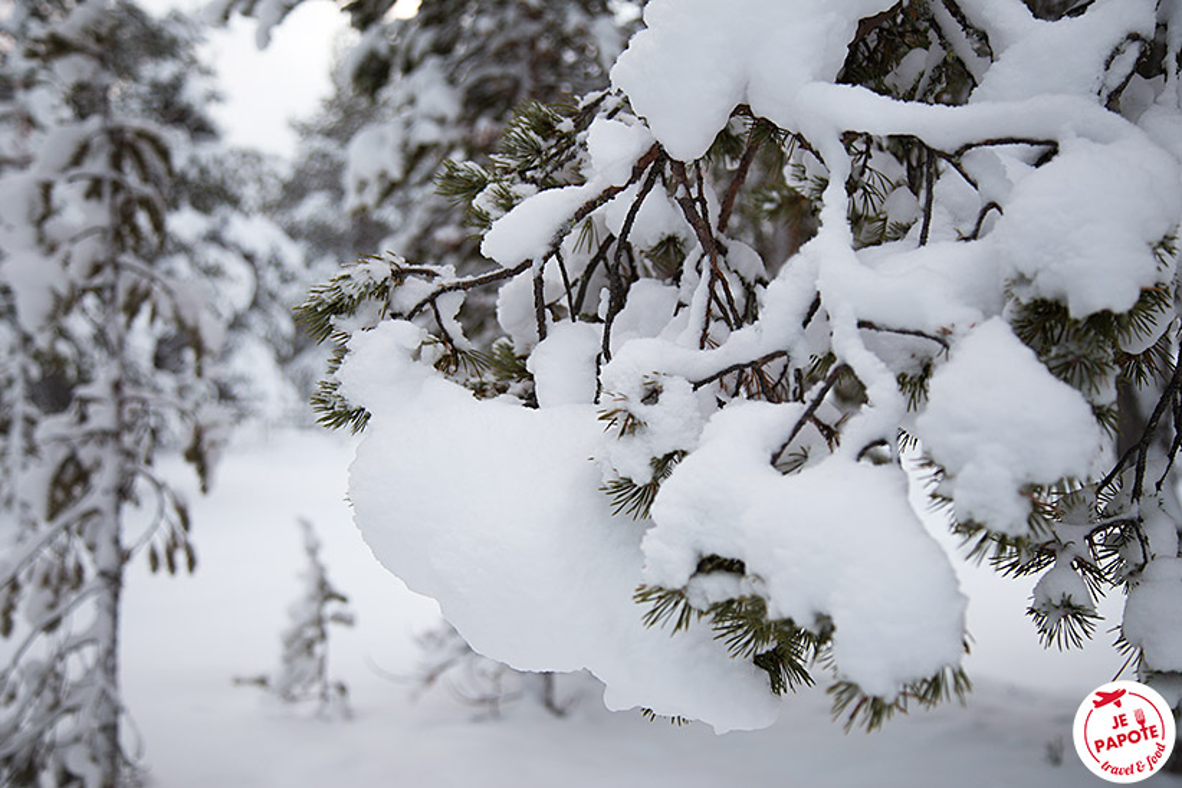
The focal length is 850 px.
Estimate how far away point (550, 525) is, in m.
0.705
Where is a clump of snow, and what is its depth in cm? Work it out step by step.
Location: (521, 538)
Edges: (344, 370), (745, 728)
Span in pixels = √((745 - 344)² + (728 - 370)²) = 538 px
True span ≈ 45.4 cm
Depth = focal length · true span / span in pixels = 850 · 45.4 / 538 = 71.7 cm
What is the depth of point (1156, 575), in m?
0.803
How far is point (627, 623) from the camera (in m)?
0.688
